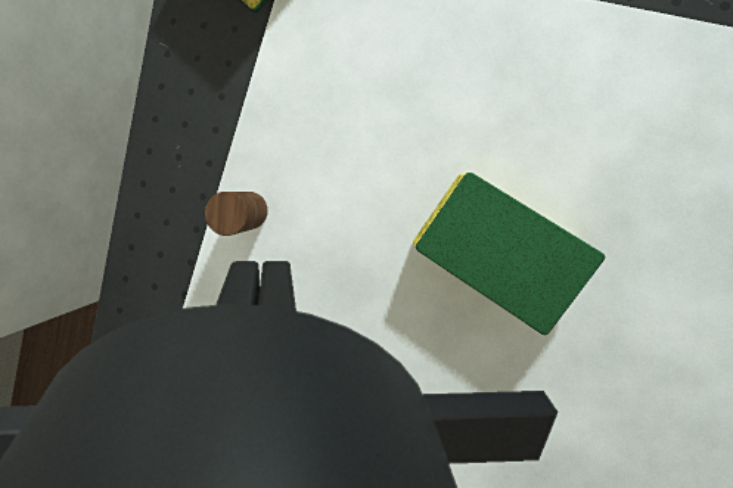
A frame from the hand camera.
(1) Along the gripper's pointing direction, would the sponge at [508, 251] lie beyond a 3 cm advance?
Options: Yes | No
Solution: Yes
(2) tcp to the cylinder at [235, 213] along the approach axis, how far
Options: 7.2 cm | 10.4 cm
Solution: 10.4 cm
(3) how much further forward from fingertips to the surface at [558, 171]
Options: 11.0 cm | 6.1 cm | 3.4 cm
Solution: 11.0 cm
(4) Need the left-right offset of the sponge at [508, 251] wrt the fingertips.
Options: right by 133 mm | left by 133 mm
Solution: right by 133 mm
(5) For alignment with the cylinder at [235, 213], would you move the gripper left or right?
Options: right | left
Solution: left
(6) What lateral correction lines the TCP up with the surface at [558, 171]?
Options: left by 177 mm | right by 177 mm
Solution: right by 177 mm
